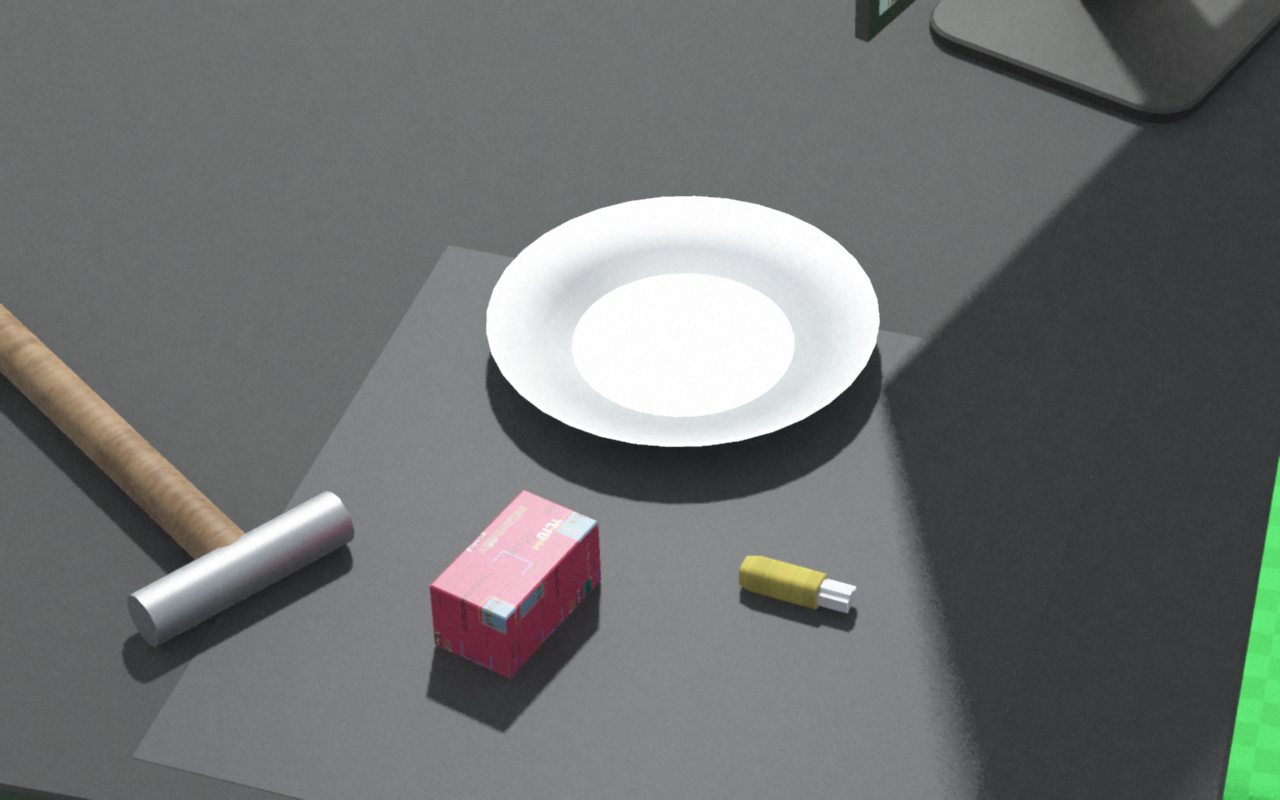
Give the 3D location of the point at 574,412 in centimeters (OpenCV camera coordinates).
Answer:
(-3.2, 0.6, 165.0)

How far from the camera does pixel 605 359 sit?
1.701 meters

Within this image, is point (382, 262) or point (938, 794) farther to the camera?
point (382, 262)

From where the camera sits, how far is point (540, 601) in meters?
1.536

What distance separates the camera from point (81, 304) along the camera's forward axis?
1752 millimetres

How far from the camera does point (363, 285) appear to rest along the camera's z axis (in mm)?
1758

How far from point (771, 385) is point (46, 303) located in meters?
0.385

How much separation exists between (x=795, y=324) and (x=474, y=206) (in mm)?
202

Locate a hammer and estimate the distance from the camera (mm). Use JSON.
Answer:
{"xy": [171, 501], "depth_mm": 1599}

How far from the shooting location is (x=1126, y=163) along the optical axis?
182.2 cm

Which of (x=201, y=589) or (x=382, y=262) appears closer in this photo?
(x=201, y=589)

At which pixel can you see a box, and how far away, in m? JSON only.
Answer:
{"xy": [516, 583], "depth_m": 1.529}

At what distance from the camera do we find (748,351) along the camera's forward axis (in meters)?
1.703

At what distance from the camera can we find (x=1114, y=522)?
5.271ft

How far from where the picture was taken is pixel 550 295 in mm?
1729

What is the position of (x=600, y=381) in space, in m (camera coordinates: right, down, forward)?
(-0.020, -0.009, 1.688)

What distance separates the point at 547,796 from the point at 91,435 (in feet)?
1.044

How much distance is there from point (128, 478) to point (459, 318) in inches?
8.21
